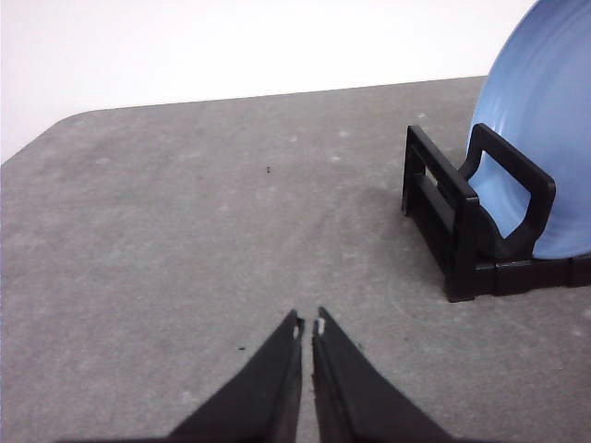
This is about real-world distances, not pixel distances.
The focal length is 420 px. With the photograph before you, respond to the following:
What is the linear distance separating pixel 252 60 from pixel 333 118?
0.628 ft

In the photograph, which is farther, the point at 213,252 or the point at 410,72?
the point at 410,72

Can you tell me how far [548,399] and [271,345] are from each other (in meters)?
0.190

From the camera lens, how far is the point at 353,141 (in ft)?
1.690

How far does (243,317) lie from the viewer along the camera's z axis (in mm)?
284

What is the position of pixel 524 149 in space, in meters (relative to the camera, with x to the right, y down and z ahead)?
(0.172, -0.057, 0.336)

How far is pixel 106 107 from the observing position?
0.708 m

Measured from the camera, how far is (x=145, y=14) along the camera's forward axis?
2.089 ft

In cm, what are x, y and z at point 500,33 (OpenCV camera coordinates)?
(30.3, -29.5, 66.4)

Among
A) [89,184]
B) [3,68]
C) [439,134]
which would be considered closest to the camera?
[89,184]

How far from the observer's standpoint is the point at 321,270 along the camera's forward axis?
318 millimetres

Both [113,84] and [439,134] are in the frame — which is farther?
[113,84]

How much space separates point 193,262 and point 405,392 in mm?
192

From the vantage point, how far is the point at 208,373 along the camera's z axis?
249 millimetres

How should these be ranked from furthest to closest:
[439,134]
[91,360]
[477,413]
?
[439,134]
[91,360]
[477,413]

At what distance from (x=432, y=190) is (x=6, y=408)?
0.315 meters

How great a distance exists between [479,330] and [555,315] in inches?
2.01

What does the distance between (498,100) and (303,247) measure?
0.677ft

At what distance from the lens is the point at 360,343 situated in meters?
0.258

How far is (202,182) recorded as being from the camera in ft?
1.500

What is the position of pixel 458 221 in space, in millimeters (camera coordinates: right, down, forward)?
(92, 0, 255)

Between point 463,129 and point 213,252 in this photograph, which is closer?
point 213,252

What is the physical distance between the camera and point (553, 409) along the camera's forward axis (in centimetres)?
21.3
